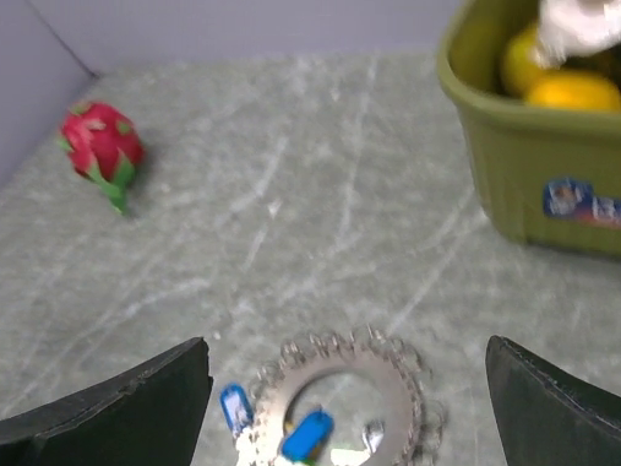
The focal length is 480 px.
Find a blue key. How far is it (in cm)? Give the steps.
Position in the image: (314, 428)
Edges: (287, 457), (328, 415)
Apparent span = √((328 − 287)² + (457 − 415)²) = 59 px
Real span ≈ 4.5 cm
Distance from the camera = focal length × real span ÷ apparent span = 480 × 4.5 ÷ 59 = 36.6 cm
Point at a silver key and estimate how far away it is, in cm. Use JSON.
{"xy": [246, 453], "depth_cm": 39.7}
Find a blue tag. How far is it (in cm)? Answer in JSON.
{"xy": [570, 199], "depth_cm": 33.7}
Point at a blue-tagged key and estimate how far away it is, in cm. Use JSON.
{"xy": [235, 406], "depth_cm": 42.0}
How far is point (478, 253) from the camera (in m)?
0.441
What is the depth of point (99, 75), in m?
0.884
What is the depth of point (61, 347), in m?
0.520
